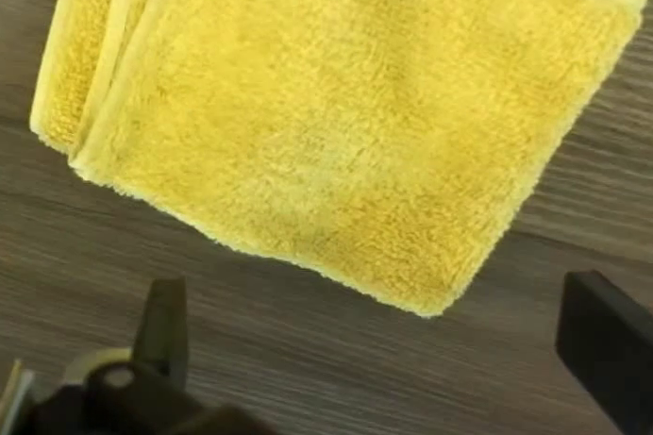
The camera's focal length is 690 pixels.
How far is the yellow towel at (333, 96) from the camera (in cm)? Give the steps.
True size ≈ 19.4 cm
Opposite edges: (35, 96), (590, 96)
Size in the image = 590 - 35 = 555 px
Distance from the camera = focal length * true size / size in the image = 690 * 19.4 / 555 = 24.1 cm
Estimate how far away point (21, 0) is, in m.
0.260
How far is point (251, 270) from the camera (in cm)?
29.3
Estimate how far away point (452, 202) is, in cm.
24.4
